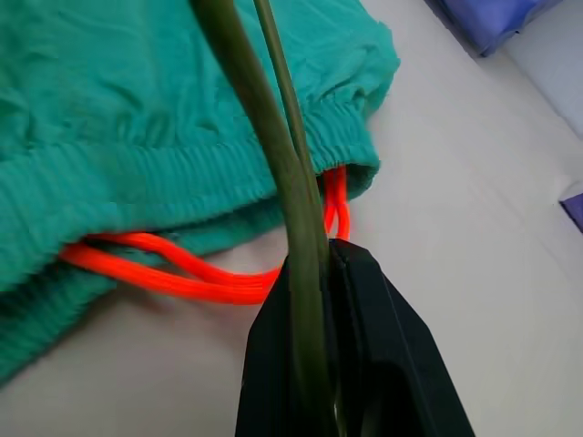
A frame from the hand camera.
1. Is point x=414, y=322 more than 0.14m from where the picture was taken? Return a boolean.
False
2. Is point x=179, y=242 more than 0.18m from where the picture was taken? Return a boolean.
False
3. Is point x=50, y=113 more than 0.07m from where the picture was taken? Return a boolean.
True
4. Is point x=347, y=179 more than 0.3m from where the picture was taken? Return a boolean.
False
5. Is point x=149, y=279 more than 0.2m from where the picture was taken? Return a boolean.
False
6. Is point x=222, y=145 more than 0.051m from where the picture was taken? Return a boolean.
True
